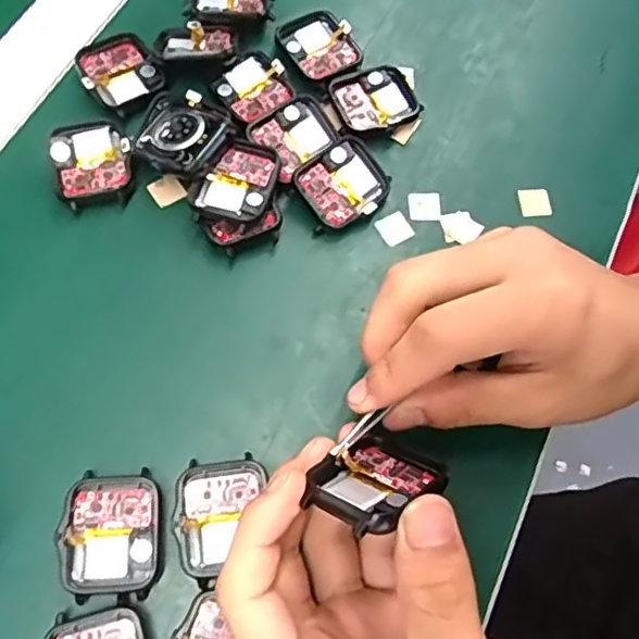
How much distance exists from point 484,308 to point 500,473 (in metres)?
0.099

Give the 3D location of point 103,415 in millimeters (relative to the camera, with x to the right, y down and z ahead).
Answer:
(-94, 42, 278)

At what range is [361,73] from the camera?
1.117 ft

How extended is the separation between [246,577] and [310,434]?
0.289 ft

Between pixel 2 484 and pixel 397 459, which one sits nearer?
pixel 397 459

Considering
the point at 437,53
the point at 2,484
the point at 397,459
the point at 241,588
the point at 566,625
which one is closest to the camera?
the point at 241,588

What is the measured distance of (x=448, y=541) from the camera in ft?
0.626

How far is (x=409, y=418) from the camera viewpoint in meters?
0.240

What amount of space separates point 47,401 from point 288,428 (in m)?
0.107

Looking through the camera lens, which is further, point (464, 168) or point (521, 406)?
point (464, 168)

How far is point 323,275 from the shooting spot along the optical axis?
0.305m

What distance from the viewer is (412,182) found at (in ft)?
1.077

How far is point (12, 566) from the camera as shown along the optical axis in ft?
0.822

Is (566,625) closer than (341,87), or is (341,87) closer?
(341,87)

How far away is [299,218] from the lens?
312 mm

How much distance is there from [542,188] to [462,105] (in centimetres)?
6.3

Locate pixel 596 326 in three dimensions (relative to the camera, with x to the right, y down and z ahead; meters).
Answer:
(0.097, 0.002, 0.223)

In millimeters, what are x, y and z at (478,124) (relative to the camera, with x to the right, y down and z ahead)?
(86, -106, 345)

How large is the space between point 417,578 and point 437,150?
0.744ft

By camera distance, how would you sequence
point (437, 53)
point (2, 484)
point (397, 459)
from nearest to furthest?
point (397, 459), point (2, 484), point (437, 53)

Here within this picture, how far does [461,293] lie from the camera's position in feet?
0.740

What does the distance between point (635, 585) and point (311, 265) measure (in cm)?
29.2

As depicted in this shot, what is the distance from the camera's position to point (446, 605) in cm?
18.4
